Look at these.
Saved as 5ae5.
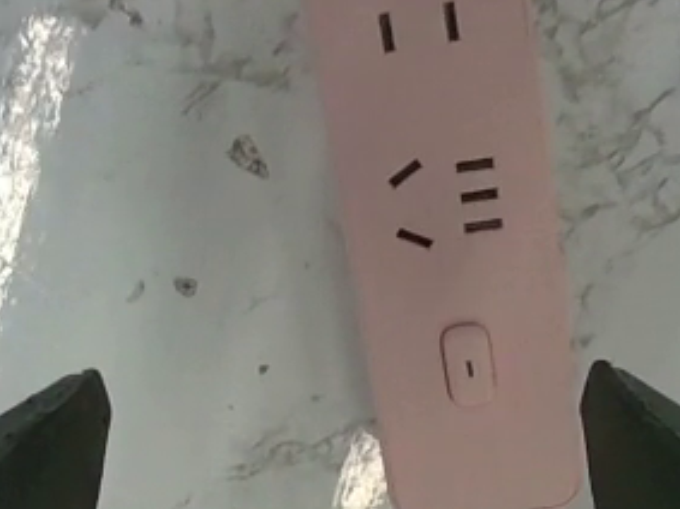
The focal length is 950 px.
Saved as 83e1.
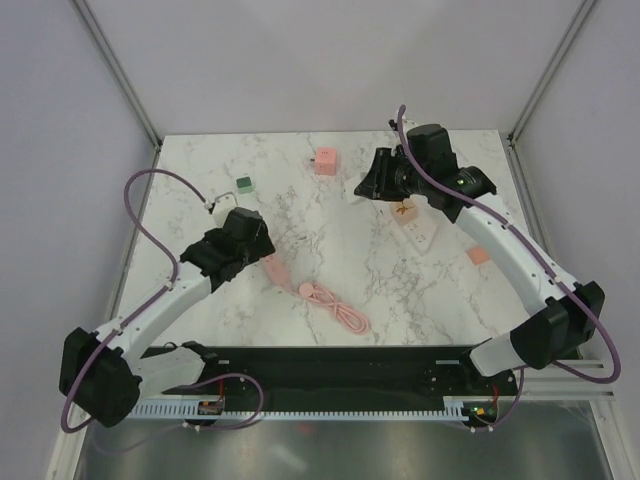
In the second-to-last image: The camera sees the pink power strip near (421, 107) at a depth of 188 millimetres.
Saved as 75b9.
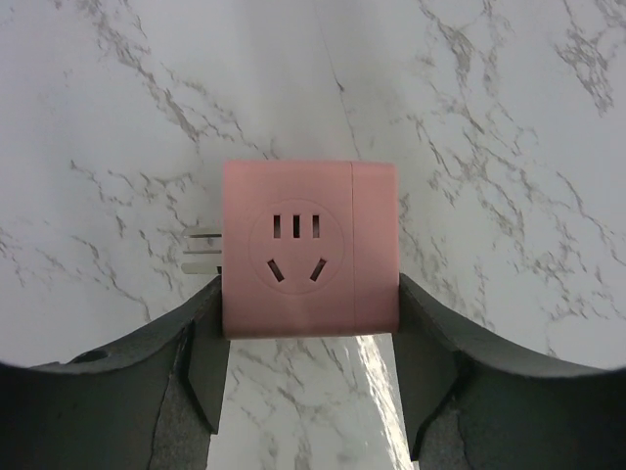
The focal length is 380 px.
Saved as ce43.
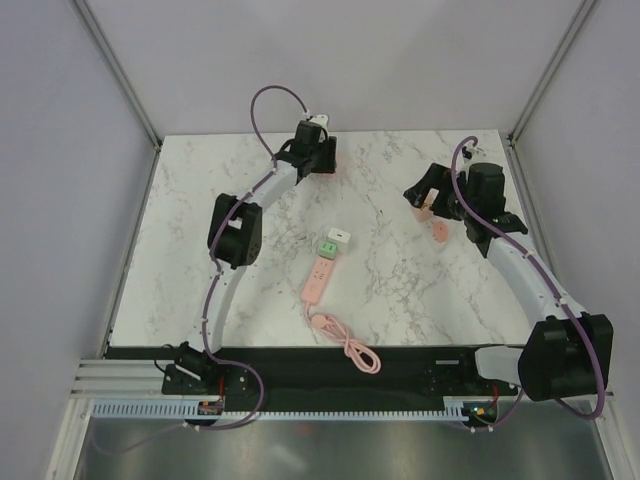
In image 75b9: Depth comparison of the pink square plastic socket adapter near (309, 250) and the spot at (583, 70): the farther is the spot at (583, 70).
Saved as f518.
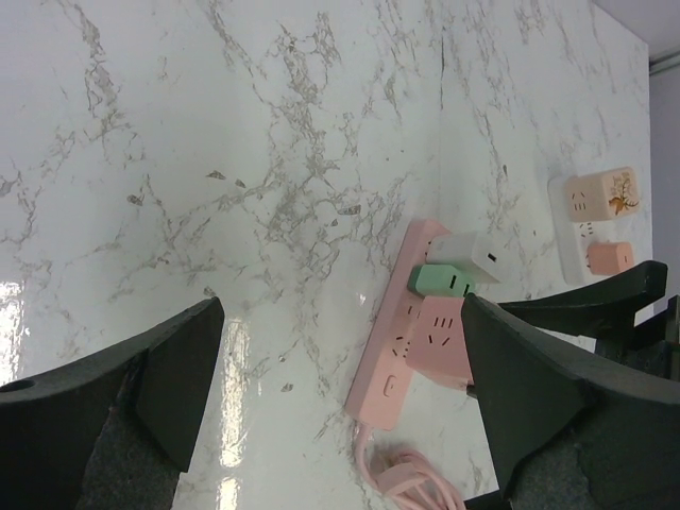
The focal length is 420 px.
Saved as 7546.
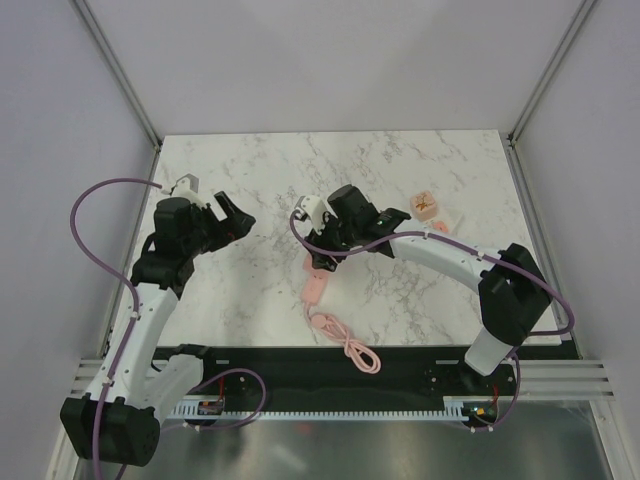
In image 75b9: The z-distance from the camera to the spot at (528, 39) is 212 millimetres.
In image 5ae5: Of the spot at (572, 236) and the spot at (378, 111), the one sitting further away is the spot at (572, 236).
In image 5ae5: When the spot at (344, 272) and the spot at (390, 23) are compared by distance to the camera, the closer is the spot at (390, 23).
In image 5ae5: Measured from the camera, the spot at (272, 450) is 232 millimetres away.
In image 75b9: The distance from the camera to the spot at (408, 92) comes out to 199 millimetres.
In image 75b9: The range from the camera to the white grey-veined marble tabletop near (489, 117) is 207 millimetres.
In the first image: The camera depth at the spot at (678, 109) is 227 millimetres.
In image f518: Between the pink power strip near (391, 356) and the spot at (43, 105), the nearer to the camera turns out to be the spot at (43, 105).
